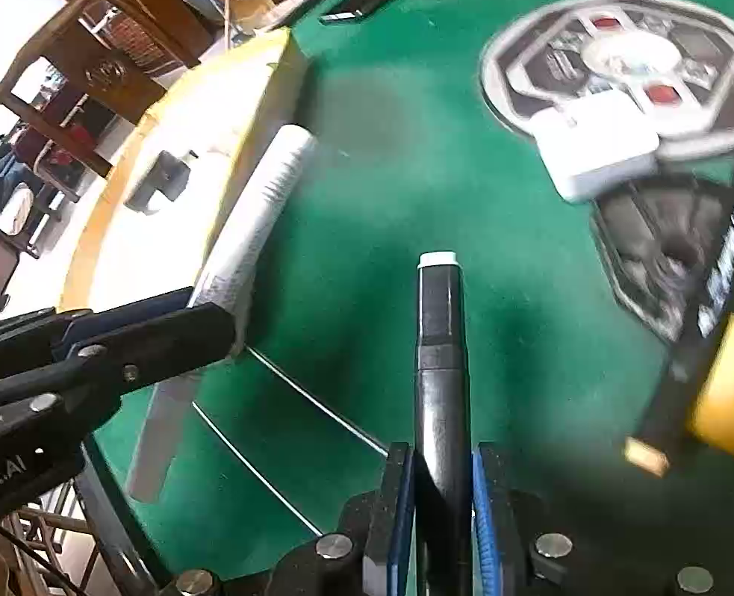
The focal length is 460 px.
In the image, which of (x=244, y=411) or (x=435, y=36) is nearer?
(x=244, y=411)

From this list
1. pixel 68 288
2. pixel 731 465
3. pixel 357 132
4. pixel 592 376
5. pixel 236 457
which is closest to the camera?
pixel 731 465

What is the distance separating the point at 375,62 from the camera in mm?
327

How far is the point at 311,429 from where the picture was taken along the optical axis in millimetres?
196

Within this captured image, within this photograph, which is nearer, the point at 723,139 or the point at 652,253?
the point at 652,253

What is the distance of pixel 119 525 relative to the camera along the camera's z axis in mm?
218

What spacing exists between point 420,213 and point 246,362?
117mm

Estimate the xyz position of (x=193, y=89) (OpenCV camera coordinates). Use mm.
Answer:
(-175, -203, 395)

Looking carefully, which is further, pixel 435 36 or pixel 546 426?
pixel 435 36

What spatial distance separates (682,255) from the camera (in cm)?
12.7

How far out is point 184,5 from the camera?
112.15 inches

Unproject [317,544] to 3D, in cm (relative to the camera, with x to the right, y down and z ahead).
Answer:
(-1.1, 4.5, 7.7)

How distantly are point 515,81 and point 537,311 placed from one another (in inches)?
6.16

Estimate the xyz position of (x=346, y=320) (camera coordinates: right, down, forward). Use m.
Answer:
(-0.010, 0.010, 0.215)

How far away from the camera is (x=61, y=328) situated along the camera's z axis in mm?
134

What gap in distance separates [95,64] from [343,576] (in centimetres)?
103.9

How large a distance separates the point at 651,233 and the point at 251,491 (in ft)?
0.663

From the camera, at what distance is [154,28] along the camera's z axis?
291.5cm

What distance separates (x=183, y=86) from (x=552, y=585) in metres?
0.469

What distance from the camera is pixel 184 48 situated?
10.133 feet

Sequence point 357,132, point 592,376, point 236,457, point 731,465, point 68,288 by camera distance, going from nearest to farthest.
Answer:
point 731,465
point 592,376
point 236,457
point 357,132
point 68,288

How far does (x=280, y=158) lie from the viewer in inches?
6.01

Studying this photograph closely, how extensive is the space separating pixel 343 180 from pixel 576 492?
0.682 feet
